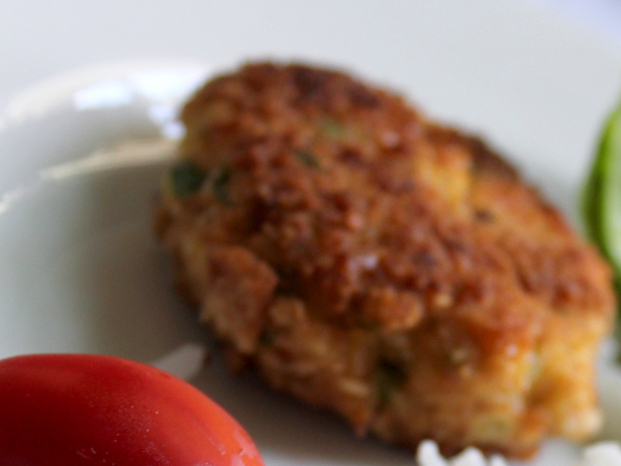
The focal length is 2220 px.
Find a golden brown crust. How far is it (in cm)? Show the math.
Position in the image: (381, 262)
Edge pixels: (185, 132), (596, 411)
Span in the image = √((596 - 185)² + (411 - 132)²) = 497 px
Actual span ≈ 6.6 cm
Distance from the camera = focal length × actual span / span in the image = 2220 × 6.6 / 497 = 29.5 cm
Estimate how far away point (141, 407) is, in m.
0.25
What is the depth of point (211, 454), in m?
0.25
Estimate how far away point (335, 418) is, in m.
0.30
